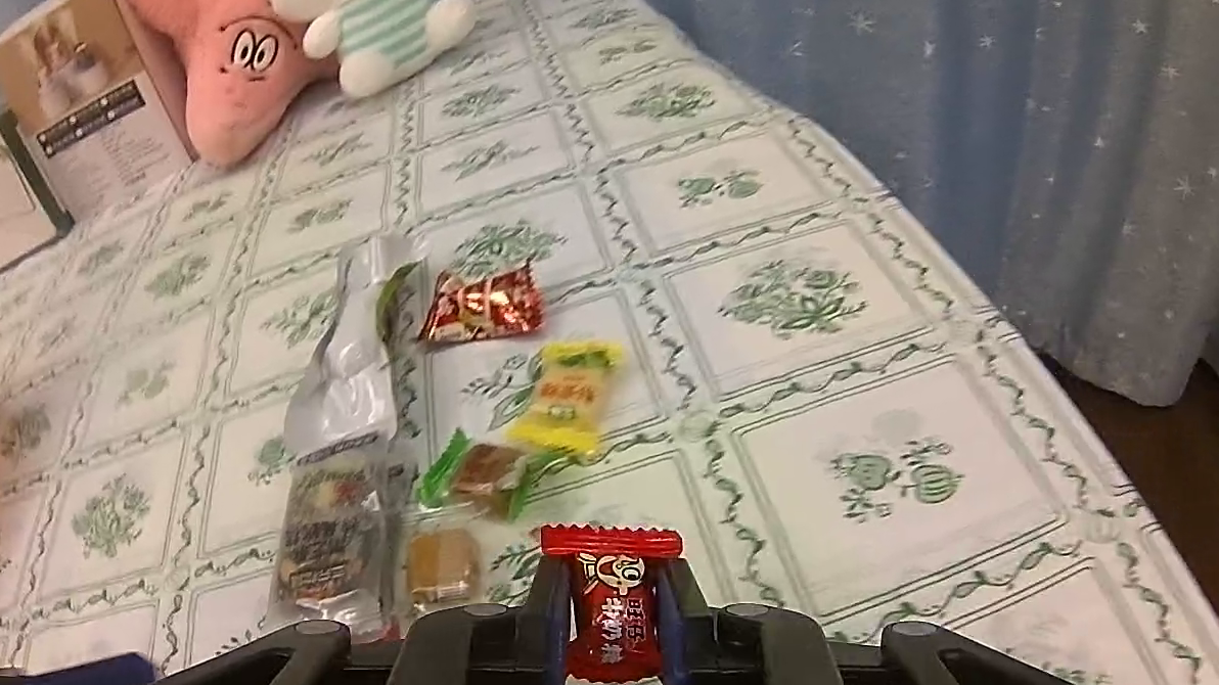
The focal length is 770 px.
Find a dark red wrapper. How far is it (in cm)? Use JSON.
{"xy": [482, 305], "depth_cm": 30.0}
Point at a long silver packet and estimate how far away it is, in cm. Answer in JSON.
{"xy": [340, 444], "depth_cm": 25.6}
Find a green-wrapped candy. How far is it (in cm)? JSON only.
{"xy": [486, 473], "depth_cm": 23.7}
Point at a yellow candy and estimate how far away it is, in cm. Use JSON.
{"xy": [568, 399], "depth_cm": 25.6}
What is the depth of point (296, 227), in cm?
39.8
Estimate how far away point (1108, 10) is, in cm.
69.1
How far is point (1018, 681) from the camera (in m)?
0.073
